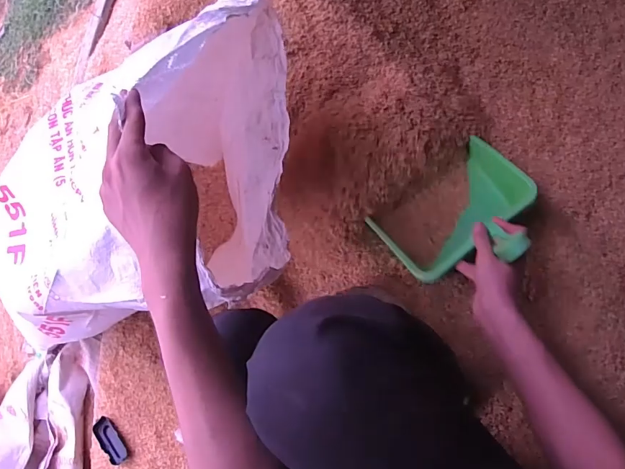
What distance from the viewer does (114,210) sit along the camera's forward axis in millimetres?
338

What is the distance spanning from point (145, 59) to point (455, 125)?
50.2 cm

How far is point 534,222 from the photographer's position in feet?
2.317

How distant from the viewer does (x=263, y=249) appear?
1.750ft

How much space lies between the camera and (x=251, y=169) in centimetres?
59.3

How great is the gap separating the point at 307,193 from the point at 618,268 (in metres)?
0.567

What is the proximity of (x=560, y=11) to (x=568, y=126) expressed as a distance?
9.59 inches

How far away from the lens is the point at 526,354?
0.440 metres

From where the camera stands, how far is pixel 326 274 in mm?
819

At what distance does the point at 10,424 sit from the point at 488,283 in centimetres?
127.0

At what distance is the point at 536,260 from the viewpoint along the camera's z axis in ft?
2.217

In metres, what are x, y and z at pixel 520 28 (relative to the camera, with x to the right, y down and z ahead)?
(0.389, -0.409, 0.719)

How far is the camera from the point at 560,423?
376 mm

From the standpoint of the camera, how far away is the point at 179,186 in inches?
13.33

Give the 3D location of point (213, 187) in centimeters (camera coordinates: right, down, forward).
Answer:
(-18.5, -8.9, 80.7)

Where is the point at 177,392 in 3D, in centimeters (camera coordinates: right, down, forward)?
(-11.1, 12.5, 32.8)
